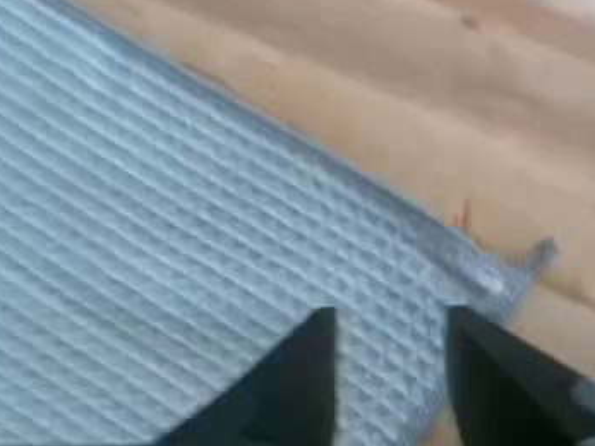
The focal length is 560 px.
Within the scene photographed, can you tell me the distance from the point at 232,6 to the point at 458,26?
0.090 meters

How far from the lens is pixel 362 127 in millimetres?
212

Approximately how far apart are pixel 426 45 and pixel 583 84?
6.4 cm

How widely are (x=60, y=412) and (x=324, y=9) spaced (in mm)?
179

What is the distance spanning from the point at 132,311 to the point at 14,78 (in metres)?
0.103

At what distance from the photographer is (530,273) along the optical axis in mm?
196

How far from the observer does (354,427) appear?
0.189 metres

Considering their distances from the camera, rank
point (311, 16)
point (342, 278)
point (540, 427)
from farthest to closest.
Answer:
point (311, 16) > point (342, 278) > point (540, 427)

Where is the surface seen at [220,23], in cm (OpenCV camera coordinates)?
(-3.0, -7.9, 22.5)

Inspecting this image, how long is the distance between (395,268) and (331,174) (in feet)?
0.139

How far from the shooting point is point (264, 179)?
8.26 inches

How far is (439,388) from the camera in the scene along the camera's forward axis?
190 mm

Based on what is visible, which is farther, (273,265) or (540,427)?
(273,265)

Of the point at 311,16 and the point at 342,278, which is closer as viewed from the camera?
the point at 342,278

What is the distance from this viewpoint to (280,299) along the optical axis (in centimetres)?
20.0

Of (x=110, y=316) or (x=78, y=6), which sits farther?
(x=78, y=6)

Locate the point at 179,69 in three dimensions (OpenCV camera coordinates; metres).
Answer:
(-0.045, -0.059, 0.222)

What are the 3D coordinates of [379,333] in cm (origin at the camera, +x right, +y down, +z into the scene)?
(2.9, 3.9, 19.5)

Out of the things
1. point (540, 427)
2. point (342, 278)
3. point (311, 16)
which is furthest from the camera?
point (311, 16)

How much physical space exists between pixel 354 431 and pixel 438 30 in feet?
0.510

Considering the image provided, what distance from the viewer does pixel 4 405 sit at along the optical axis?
0.199 m

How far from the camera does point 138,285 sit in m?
0.204

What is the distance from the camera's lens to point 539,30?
0.709 feet
